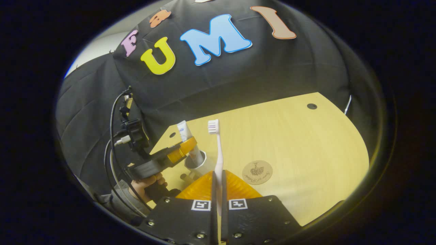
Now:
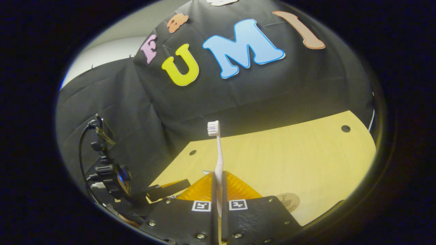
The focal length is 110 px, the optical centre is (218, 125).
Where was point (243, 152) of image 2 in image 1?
hidden
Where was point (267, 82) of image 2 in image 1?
[235, 67]
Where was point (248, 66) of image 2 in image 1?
[219, 54]
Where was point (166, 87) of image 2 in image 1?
[144, 77]
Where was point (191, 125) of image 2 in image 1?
[169, 110]
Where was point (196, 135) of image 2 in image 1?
[174, 119]
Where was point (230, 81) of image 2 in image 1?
[202, 68]
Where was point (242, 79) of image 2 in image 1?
[213, 65]
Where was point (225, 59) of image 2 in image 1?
[199, 49]
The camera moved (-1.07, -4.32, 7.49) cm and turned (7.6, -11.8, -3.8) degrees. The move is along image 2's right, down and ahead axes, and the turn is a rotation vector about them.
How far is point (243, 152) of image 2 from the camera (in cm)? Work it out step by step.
Same point in image 1: hidden, so can't triangulate
Depth ~ 47.0 cm
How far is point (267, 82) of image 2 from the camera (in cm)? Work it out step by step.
Same point in image 1: (235, 67)
Lens distortion: too large to triangulate
Depth ~ 43.5 cm
